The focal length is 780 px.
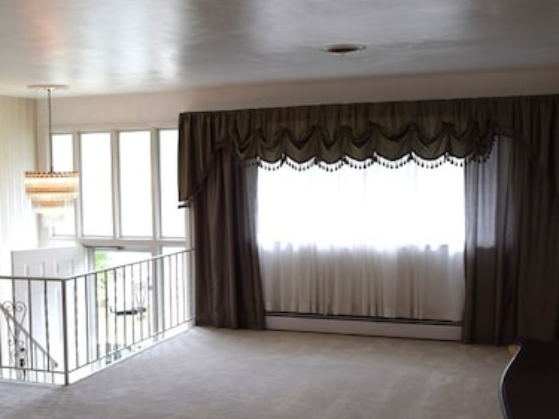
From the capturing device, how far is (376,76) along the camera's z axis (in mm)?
6850

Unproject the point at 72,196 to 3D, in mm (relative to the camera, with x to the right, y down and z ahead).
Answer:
(-1862, -123, 6884)

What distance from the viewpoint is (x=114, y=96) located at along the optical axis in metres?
7.84

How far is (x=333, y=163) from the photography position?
702 centimetres

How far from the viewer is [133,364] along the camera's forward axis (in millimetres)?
6046

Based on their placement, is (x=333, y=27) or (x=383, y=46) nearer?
(x=333, y=27)

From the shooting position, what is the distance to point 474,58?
19.1 feet

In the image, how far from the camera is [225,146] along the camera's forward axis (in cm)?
730

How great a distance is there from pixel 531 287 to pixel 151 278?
3450mm

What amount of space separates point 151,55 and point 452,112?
2.74 metres

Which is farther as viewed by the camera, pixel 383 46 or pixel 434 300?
pixel 434 300

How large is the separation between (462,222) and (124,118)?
345 cm

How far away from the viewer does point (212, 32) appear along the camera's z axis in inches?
170

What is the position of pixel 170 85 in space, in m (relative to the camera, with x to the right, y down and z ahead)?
(-1.00, -1.14, 7.14)

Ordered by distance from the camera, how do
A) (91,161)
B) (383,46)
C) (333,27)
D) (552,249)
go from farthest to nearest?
(91,161)
(552,249)
(383,46)
(333,27)

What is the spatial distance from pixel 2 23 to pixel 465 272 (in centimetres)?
435

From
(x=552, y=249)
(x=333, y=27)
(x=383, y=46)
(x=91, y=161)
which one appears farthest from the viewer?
(x=91, y=161)

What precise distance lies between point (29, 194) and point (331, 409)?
3.46m

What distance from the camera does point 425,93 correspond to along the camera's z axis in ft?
22.5

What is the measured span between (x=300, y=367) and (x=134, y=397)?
1.39 m

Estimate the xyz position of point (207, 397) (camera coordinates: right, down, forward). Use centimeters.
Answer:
(-48, 127, 520)

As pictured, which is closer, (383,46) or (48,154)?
(383,46)

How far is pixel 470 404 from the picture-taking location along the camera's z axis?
16.7 feet
